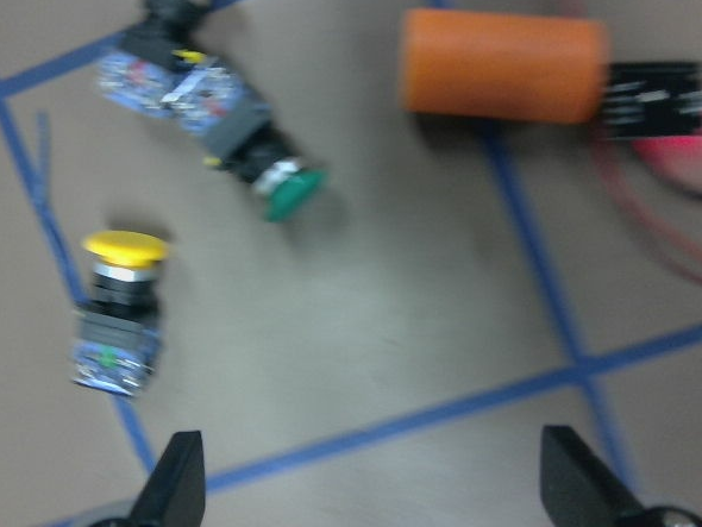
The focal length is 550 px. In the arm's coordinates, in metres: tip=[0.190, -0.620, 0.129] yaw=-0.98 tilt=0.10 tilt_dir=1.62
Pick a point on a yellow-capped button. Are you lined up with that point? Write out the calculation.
Yellow-capped button: at (132, 250)
Spot straight below the gripper: (371, 333)
Offset right in the image ≈ -0.119 m
Offset up in the image ≈ 0.049 m
Image right, in the arm's axes = (cos(yaw), sin(yaw)) = (cos(-0.98), sin(-0.98)) = (0.557, -0.830)
Image up, in the arm's axes = (-sin(yaw), cos(yaw)) = (0.830, 0.557)
Move = offset right × image right + offset up × image up = -0.119 × (0.557, -0.830) + 0.049 × (0.830, 0.557) = (-0.026, 0.126) m
Target = tip + move = (0.190, -0.620) + (-0.026, 0.126) = (0.164, -0.494) m
Distance to move = √((-0.026)² + 0.126²) = 0.129 m
Lined up (within 0.02 m)? 0.129 ≥ 0.02, so no
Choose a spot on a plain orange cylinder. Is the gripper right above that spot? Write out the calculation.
Plain orange cylinder: at (491, 66)
Spot straight below the gripper: (371, 333)
Offset right in the image ≈ 0.053 m
Offset up in the image ≈ 0.127 m
Image right, in the arm's axes = (cos(yaw), sin(yaw)) = (cos(-0.98), sin(-0.98)) = (0.557, -0.830)
Image up, in the arm's axes = (-sin(yaw), cos(yaw)) = (0.830, 0.557)
Move = offset right × image right + offset up × image up = 0.053 × (0.557, -0.830) + 0.127 × (0.830, 0.557) = (0.135, 0.027) m
Target = tip + move = (0.190, -0.620) + (0.135, 0.027) = (0.325, -0.593) m
Distance to move = √(0.135² + 0.027²) = 0.138 m
Lined up (within 0.02 m)? 0.138 ≥ 0.02, so no
